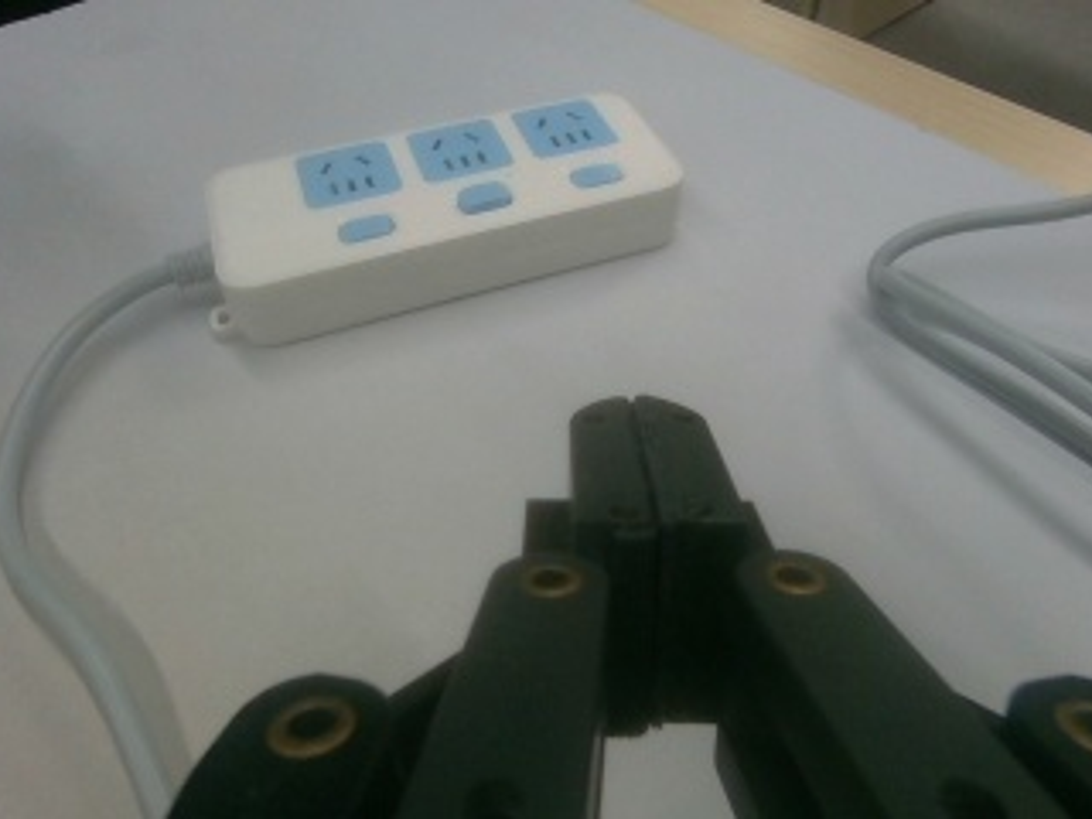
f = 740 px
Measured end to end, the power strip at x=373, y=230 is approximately 16cm.
